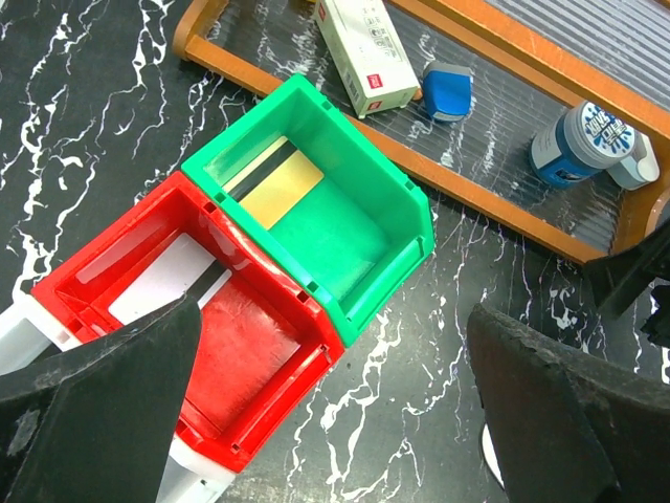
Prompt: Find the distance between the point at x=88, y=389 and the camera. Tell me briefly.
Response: That's 8.4cm.

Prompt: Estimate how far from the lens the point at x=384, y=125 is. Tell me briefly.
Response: The depth is 44.8cm.

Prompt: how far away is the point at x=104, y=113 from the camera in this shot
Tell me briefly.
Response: It's roughly 38.7cm from the lens.

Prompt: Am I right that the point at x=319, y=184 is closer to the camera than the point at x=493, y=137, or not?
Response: yes

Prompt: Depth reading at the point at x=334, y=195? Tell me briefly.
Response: That's 41.7cm.

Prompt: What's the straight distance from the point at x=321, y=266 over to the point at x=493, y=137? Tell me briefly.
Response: Approximately 23.7cm.

